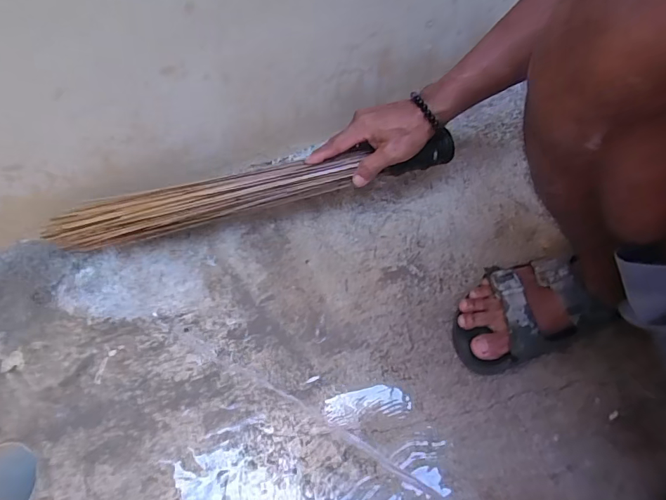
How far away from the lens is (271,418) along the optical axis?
47.5cm

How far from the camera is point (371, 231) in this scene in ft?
1.924

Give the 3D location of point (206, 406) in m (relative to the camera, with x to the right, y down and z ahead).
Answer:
(-0.137, 0.169, 0.477)

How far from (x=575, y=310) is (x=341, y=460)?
29.8 cm

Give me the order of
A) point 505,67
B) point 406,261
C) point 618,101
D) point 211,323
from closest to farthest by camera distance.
point 618,101, point 505,67, point 211,323, point 406,261

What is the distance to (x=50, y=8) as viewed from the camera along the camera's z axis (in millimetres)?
345

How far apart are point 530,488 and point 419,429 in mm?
123

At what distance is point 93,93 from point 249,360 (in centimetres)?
31.5

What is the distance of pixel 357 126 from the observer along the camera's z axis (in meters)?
0.493

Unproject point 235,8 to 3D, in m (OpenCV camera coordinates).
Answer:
(-0.090, -0.224, 0.409)

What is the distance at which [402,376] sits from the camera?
50.4 centimetres

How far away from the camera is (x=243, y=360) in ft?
1.642

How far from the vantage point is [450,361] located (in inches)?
20.21

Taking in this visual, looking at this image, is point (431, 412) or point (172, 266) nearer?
point (431, 412)

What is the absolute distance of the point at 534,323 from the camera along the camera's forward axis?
48.9 cm

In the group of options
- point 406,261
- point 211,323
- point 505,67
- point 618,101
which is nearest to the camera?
point 618,101

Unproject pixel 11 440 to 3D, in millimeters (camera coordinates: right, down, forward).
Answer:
(-332, 197, 457)

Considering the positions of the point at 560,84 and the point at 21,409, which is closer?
the point at 560,84

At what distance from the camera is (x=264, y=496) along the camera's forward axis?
443 mm

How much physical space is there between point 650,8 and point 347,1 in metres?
0.330

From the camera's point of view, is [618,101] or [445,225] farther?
[445,225]

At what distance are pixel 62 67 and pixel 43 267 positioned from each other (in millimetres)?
257
